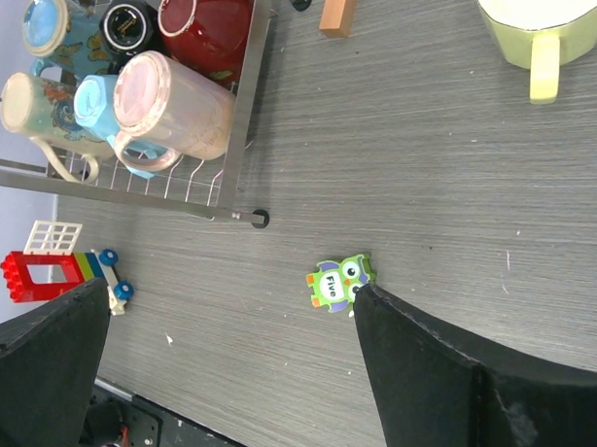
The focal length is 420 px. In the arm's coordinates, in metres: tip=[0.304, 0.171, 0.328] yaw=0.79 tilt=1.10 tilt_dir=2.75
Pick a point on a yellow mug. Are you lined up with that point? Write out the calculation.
Yellow mug: at (543, 41)
Where the gripper would land if lowered vertically: (429, 281)
Offset right in the image ≈ 0.099 m
Offset up in the image ≈ 0.157 m
Image right, in the arm's axes = (cos(yaw), sin(yaw)) = (cos(0.79), sin(0.79)) = (0.704, 0.710)
Image up, in the arm's axes = (-sin(yaw), cos(yaw)) = (-0.710, 0.704)
Move = offset right × image right + offset up × image up = 0.099 × (0.704, 0.710) + 0.157 × (-0.710, 0.704) = (-0.042, 0.181) m
New position = tip + move = (0.304, 0.171) + (-0.042, 0.181) = (0.262, 0.352) m
Length of the move = √((-0.042)² + 0.181²) = 0.186 m
Lined up (within 0.02 m)? 0.186 ≥ 0.02, so no
